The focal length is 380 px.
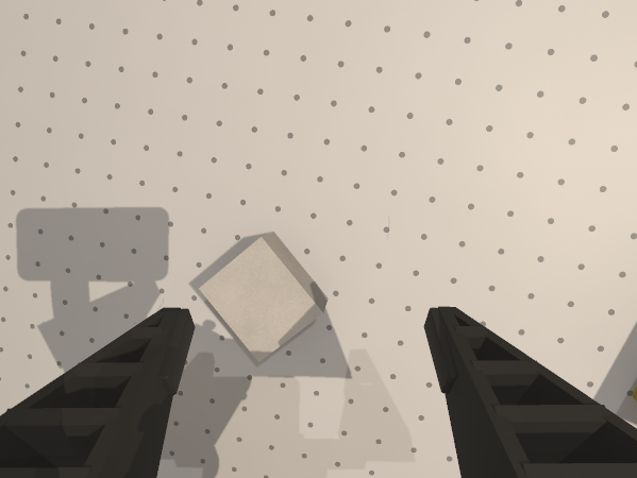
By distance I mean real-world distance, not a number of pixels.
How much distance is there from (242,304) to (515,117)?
135 mm

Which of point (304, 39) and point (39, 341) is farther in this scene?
point (39, 341)

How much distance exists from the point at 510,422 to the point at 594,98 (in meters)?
0.144

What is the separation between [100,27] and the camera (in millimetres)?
170

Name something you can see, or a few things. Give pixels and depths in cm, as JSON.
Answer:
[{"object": "block", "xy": [265, 295], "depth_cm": 15.3}]

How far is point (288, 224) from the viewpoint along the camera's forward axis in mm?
171

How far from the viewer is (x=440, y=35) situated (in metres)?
0.155

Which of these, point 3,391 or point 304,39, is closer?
point 304,39

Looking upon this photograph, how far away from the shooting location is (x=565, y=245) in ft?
0.520

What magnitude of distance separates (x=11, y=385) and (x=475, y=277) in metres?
0.239

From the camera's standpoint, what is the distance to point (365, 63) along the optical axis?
159mm

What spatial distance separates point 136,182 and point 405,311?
13.8 cm

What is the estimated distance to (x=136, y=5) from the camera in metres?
0.167

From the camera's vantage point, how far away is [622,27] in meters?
0.147

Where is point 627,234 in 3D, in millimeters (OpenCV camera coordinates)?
(127, -2, 155)

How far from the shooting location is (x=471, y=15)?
0.501 feet

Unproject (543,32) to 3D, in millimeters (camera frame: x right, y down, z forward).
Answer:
(90, -82, 150)
